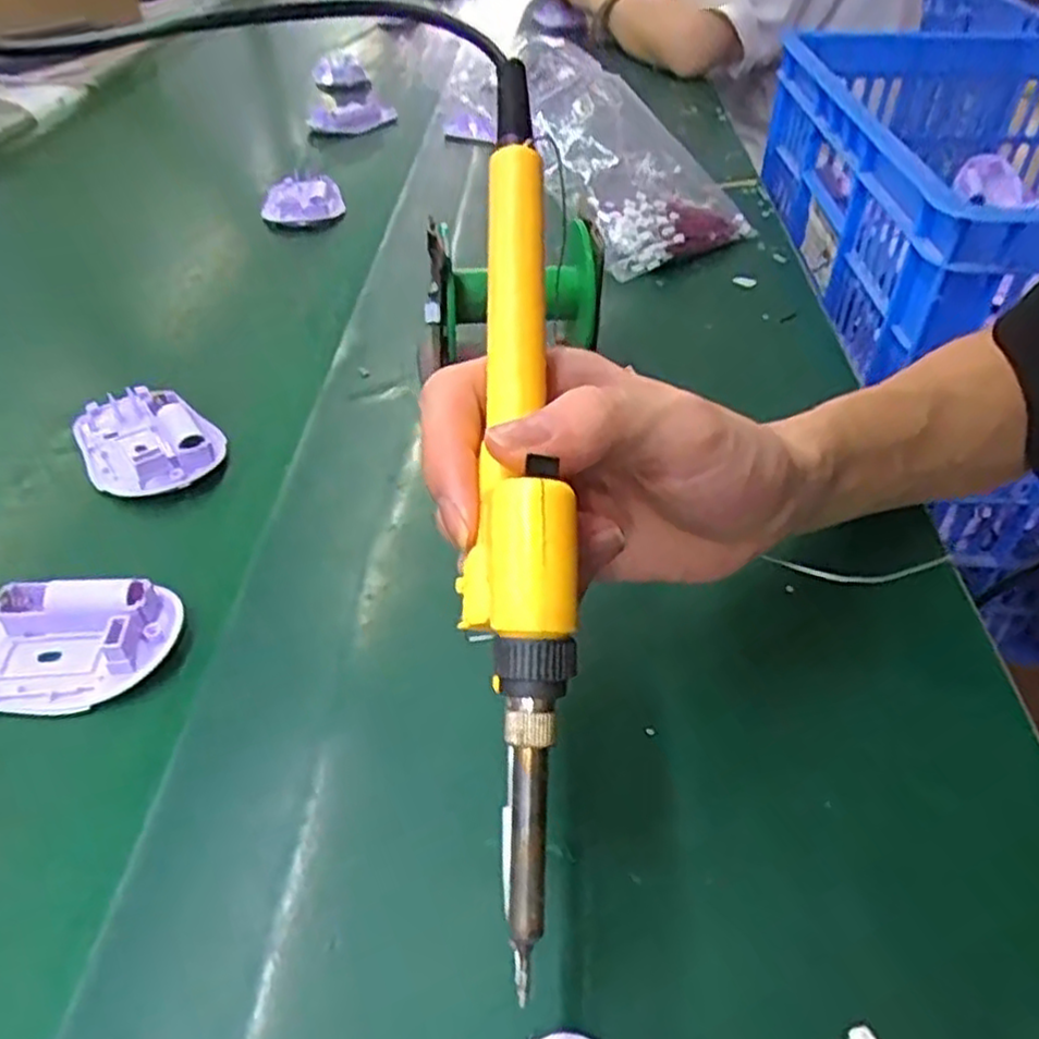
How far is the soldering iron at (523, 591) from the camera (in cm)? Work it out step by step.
Edges: (517, 59), (517, 998)
Physical span parallel to the image plane ~ 24.2 cm
Span in pixels = 998 - 59 = 939 px
Focal length ~ 800 px
Depth = focal length * physical span / span in pixels = 800 * 24.2 / 939 = 20.6 cm
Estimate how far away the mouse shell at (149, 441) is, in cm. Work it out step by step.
Edges: (74, 439), (227, 439)
Physical span parallel to the image plane ~ 7.7 cm
Span in pixels = 227 - 74 = 153 px
Depth = focal length * physical span / span in pixels = 800 * 7.7 / 153 = 40.3 cm
